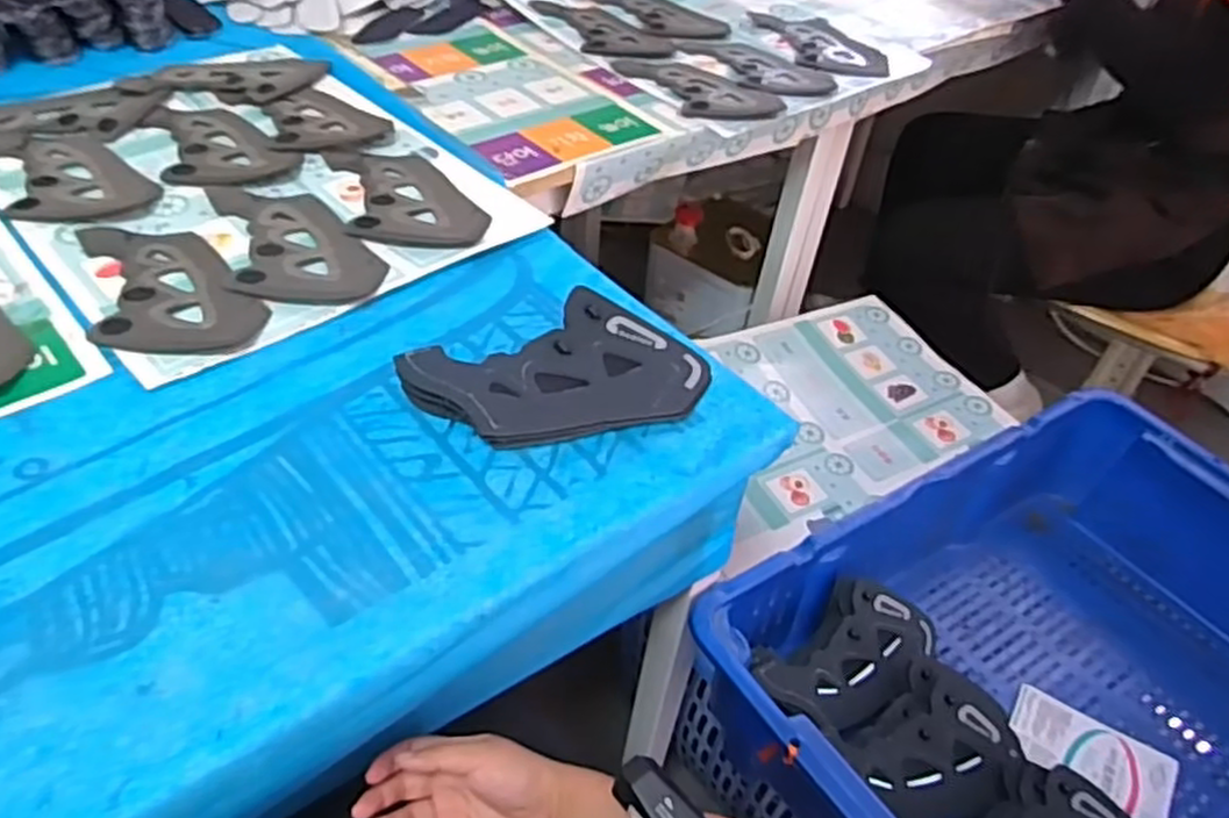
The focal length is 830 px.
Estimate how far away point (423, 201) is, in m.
0.78
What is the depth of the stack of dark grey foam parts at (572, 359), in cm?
61.0
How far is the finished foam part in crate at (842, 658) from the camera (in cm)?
83.1
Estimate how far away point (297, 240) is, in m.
0.72
